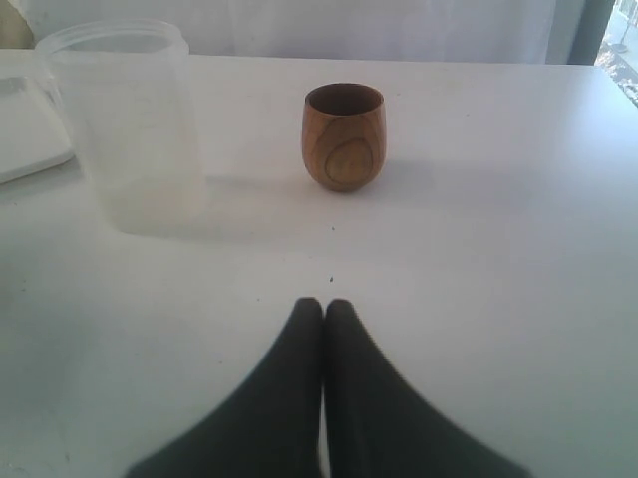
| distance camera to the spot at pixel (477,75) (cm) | 72.0 |
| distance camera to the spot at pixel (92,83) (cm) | 32.5 |
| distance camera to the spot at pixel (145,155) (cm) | 37.5 |
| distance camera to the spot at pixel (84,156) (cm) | 37.2 |
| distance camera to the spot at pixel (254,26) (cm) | 77.6 |
